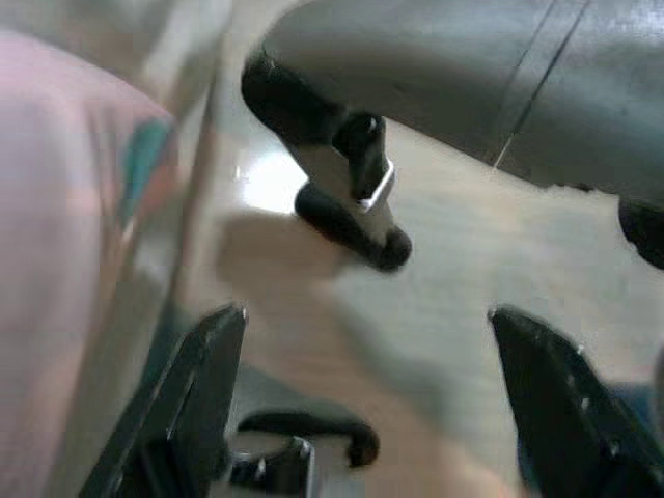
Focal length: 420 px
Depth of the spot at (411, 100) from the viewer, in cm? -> Around 22.0 cm.
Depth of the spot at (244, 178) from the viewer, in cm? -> Around 63.0 cm.
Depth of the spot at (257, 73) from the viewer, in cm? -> Around 30.2 cm.
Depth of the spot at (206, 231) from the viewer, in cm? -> Around 61.3 cm.
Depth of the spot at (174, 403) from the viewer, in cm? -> Around 7.3 cm.
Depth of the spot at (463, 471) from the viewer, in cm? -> Around 57.6 cm.
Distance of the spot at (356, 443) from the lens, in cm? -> Around 51.9 cm.
